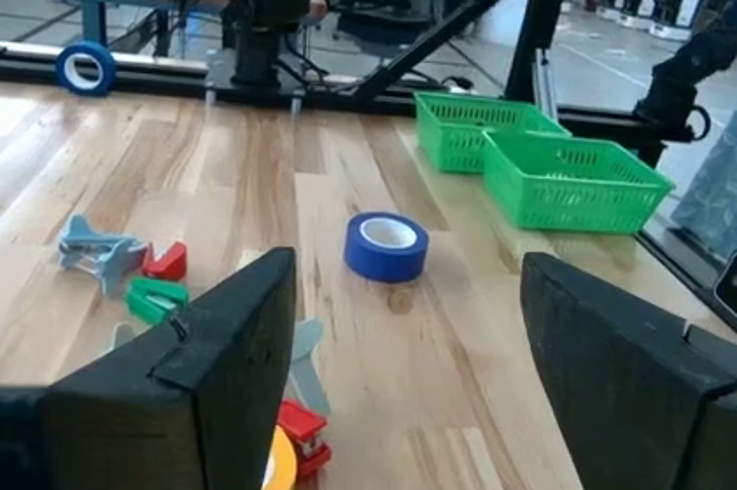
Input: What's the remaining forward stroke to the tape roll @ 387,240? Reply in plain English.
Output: Ignoring sideways offset, the tape roll @ 387,240 is ahead of the fingertips along the gripper's pointing direction by 304 millimetres.
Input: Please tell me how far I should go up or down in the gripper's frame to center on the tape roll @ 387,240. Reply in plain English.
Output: For the arm to point straight at the tape roll @ 387,240, its up/down shift in the gripper frame is 134 millimetres down.
